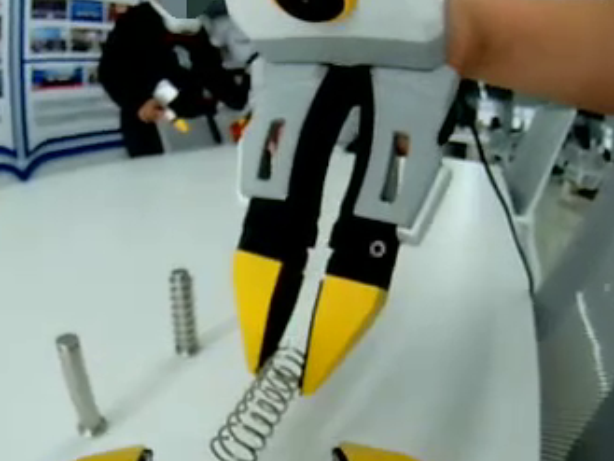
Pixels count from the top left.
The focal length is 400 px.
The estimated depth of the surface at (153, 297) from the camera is 31.6 cm.
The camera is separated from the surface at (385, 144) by 13.9 cm.
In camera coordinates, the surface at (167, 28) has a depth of 133.8 cm.
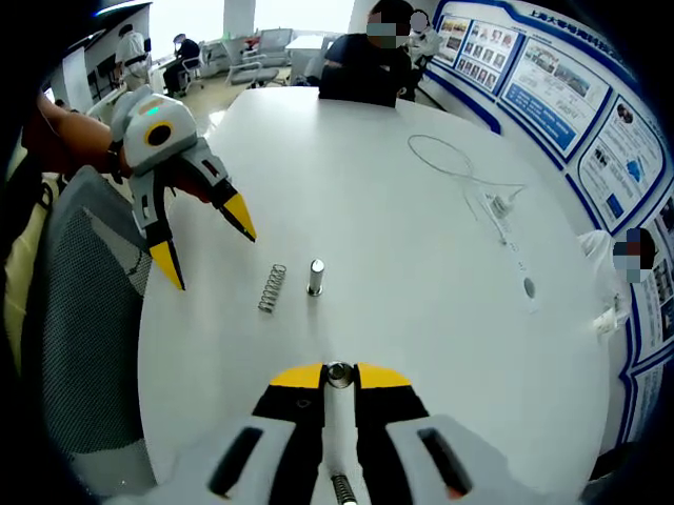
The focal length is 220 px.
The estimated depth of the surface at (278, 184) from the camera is 30.7 cm.
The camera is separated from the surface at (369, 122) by 45.4 cm.
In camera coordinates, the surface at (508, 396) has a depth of 19.8 cm.
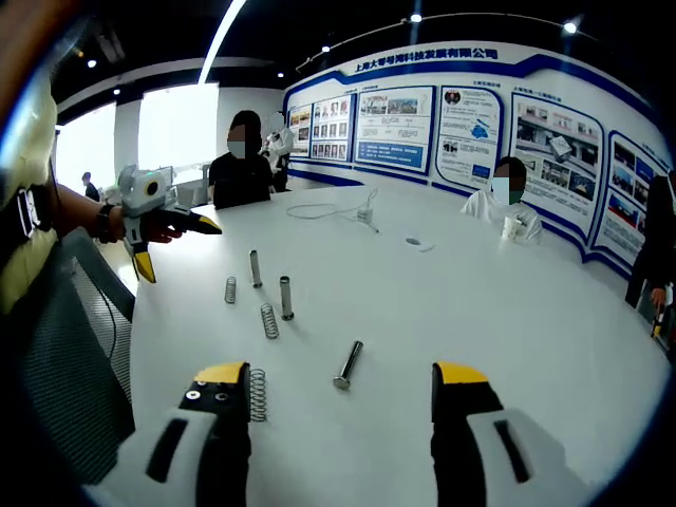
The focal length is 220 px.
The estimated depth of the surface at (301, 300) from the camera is 30.7 cm.
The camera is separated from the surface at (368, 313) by 29.2 cm.
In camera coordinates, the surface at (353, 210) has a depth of 74.6 cm.
